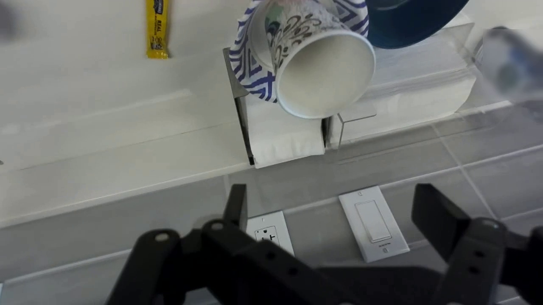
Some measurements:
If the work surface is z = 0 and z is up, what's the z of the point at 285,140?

Around 0.113m

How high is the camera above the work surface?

Around 0.414m

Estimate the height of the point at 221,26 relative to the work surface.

Around 0.000m

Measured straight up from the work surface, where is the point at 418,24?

Around 0.048m

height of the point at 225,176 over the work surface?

Around 0.100m

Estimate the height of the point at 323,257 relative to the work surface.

Around 0.288m

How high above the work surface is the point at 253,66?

Around 0.135m

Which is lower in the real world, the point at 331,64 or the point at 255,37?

The point at 255,37

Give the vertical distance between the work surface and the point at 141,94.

Around 0.000m

